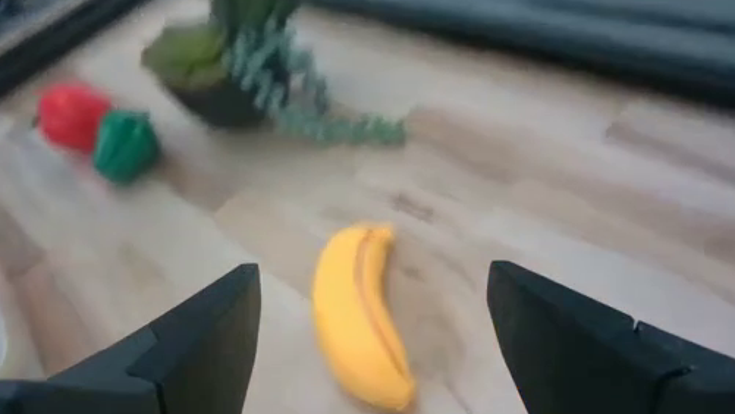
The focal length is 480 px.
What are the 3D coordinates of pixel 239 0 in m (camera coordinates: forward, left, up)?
(0.308, 0.085, 0.137)

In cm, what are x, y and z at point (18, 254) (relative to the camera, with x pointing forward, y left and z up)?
(33.0, 25.8, -3.5)

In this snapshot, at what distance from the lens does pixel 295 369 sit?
0.236 m

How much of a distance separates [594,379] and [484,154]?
0.236 meters

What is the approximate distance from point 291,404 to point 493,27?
286mm

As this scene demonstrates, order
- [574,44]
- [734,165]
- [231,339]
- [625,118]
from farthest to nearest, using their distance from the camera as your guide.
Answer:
1. [574,44]
2. [625,118]
3. [734,165]
4. [231,339]

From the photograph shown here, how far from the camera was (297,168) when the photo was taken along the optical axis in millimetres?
326

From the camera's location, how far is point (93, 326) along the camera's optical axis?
275mm

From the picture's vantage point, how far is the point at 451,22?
1.206 ft

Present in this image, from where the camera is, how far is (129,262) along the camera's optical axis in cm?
30.3

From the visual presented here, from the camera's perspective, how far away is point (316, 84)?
34.1cm

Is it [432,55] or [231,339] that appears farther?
[432,55]

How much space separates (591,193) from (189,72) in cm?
25.9

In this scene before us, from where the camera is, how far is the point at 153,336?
0.068 m

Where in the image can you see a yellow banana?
[360,314]

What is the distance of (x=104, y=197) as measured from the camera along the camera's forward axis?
0.350 metres

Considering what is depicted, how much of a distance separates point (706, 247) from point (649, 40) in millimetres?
146

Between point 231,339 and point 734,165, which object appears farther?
point 734,165
